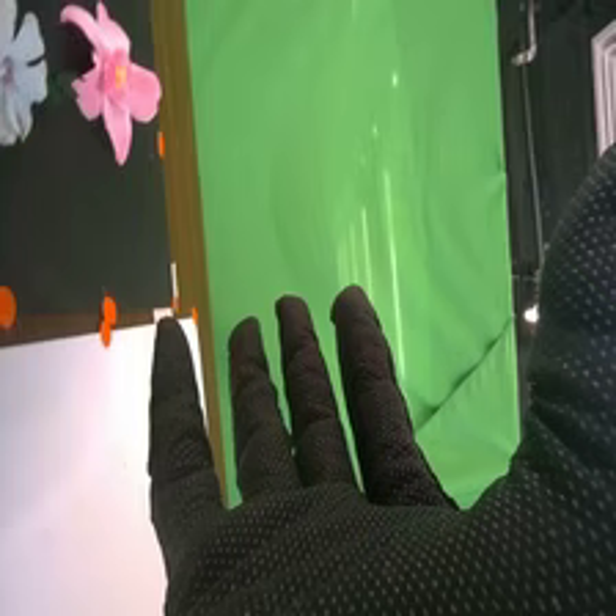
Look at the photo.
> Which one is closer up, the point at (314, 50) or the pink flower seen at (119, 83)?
the pink flower seen at (119, 83)
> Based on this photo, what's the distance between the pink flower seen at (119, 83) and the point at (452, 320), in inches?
57.5 inches
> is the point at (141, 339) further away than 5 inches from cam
yes
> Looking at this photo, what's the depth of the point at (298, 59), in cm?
124.9 centimeters
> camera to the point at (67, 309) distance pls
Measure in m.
0.219 meters
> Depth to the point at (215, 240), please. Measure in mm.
1272 millimeters
